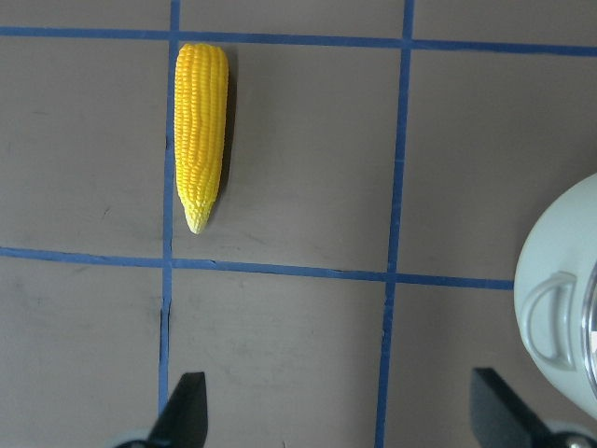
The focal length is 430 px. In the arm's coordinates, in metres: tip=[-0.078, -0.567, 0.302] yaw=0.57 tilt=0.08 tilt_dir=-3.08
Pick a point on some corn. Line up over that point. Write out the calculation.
Corn: at (201, 64)
Spot straight below the gripper: (333, 261)
Gap right in the image ~ -0.122 m
Gap up in the image ~ 0.193 m
Image right, in the arm's axes = (cos(yaw), sin(yaw)) = (cos(0.57), sin(0.57)) = (0.842, 0.540)
Image up, in the arm's axes = (-sin(yaw), cos(yaw)) = (-0.540, 0.842)
Move = gap right * image right + gap up * image up = -0.122 * (0.842, 0.540) + 0.193 * (-0.540, 0.842) = (-0.207, 0.097) m
Goal = tip + move = (-0.078, -0.567) + (-0.207, 0.097) = (-0.285, -0.470) m
Distance to move = sqrt((-0.207)**2 + 0.097**2) = 0.229 m
Lined up before moving (within 0.02 m)? 0.229 >= 0.02, so no
